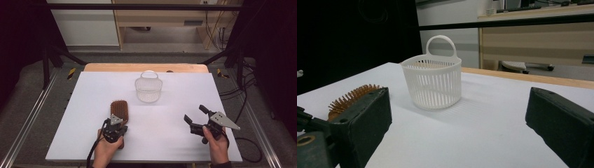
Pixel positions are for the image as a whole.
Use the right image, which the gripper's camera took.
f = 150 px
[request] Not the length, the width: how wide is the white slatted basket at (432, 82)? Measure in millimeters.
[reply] I'd estimate 120 mm.
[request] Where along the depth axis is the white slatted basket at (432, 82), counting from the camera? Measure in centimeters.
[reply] That's 29.6 cm.
